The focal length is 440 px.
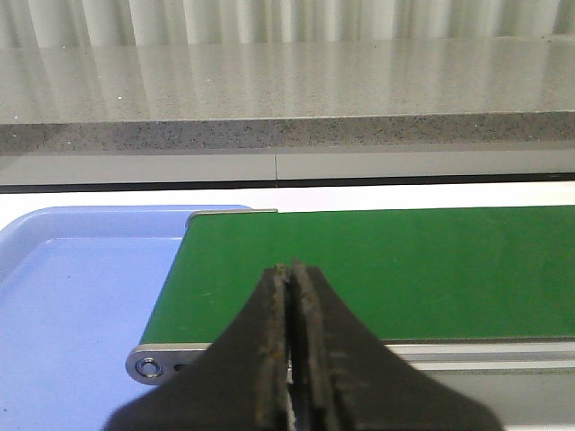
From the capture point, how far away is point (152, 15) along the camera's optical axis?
1013mm

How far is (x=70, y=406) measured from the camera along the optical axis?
0.981 ft

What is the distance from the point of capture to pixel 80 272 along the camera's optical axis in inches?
16.75

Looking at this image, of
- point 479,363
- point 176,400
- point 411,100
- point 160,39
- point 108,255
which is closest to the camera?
point 176,400

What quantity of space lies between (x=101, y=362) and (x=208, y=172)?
294 millimetres

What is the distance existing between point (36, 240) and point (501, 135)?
1.767ft

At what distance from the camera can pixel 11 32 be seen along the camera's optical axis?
1037mm

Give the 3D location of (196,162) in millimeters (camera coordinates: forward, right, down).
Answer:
(570, -118, -45)

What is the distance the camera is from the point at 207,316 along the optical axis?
273 mm

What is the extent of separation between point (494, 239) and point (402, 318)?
0.389 feet

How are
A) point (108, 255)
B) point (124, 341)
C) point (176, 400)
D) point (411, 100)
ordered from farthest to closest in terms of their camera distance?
point (411, 100) → point (108, 255) → point (124, 341) → point (176, 400)

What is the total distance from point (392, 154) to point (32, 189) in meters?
0.47

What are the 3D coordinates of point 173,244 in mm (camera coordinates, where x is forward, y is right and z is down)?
(462, -119, 49)

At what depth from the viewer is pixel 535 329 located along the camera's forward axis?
10.00 inches

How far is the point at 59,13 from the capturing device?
102.1cm

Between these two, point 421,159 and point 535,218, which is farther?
point 421,159

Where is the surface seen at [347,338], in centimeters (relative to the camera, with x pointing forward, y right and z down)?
(7.7, 1.0, 2.4)

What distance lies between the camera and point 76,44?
41.38 inches

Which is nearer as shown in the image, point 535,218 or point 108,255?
point 535,218

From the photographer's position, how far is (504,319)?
262 millimetres

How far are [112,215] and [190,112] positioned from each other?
172 mm

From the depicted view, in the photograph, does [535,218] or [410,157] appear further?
[410,157]

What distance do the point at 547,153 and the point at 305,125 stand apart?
30.2 cm
